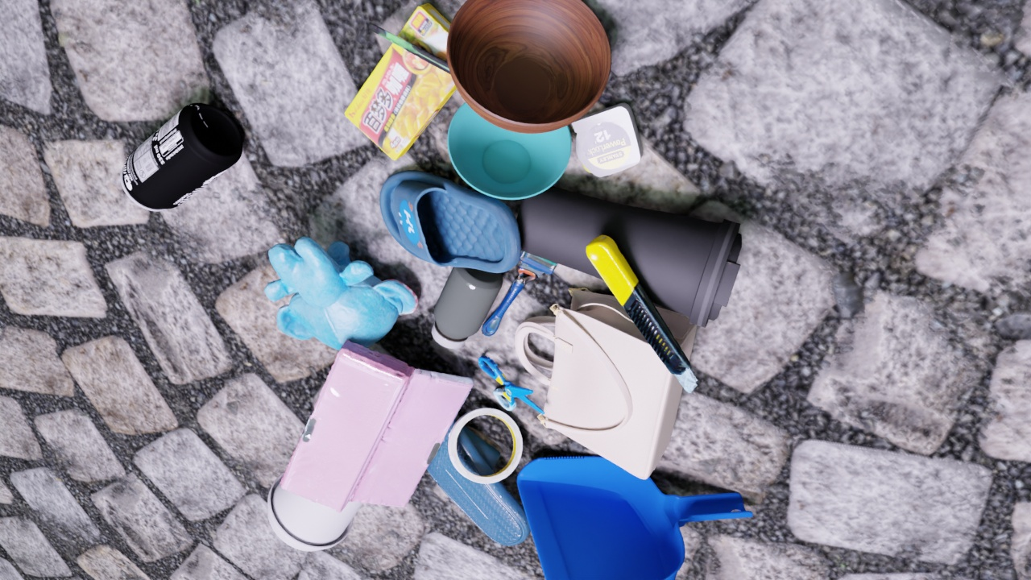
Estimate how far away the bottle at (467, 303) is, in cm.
85.7
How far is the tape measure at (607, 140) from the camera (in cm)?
73.2
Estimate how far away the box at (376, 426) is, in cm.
91.5
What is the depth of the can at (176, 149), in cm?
87.6
